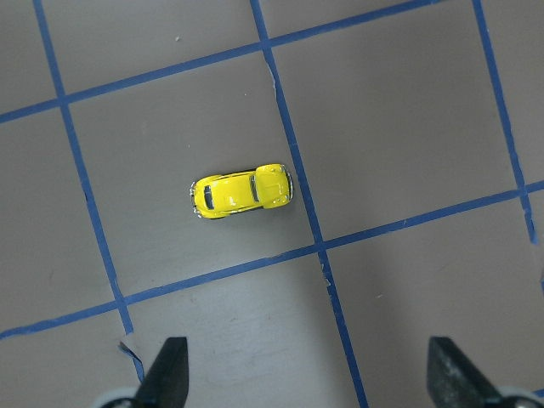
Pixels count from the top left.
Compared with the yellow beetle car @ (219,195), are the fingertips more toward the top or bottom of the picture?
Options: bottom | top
bottom
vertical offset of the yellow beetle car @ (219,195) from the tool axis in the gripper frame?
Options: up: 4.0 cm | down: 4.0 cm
up: 4.0 cm
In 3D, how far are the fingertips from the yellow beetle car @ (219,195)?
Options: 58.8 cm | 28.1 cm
28.1 cm
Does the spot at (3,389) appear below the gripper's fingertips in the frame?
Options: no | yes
yes
